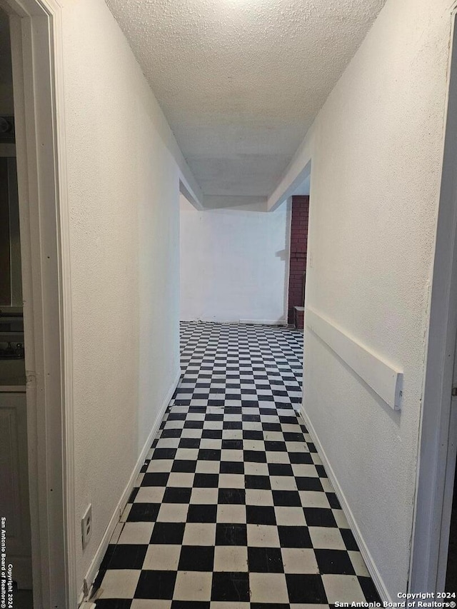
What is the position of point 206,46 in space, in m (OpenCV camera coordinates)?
(-0.12, -1.34, 1.79)

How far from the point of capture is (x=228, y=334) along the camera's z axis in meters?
6.21

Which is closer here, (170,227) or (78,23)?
(78,23)

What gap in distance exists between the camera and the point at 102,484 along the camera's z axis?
1.57 m

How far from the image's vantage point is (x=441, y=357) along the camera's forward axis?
108cm

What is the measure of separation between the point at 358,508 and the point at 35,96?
2127 millimetres

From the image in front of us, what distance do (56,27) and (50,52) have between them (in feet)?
0.29

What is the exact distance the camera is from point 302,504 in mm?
1960

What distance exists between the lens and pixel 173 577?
147 centimetres

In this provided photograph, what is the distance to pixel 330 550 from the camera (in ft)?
5.36

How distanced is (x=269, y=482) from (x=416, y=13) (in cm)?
235

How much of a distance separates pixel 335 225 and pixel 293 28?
103 cm

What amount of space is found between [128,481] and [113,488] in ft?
0.95

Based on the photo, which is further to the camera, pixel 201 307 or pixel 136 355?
pixel 201 307

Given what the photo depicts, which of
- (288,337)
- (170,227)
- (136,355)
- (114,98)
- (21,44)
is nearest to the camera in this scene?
(21,44)

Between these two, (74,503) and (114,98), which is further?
(114,98)

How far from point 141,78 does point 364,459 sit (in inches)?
94.3

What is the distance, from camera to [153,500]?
77.2 inches

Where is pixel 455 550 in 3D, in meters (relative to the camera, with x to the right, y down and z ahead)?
(0.98, 1.06, 1.49)

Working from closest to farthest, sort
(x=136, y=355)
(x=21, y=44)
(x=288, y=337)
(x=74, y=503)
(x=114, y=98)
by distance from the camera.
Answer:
(x=21, y=44) < (x=74, y=503) < (x=114, y=98) < (x=136, y=355) < (x=288, y=337)

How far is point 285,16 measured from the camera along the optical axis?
154 centimetres

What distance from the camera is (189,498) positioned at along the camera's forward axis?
1.98 meters

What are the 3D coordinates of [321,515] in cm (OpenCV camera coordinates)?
(50, 114, 188)
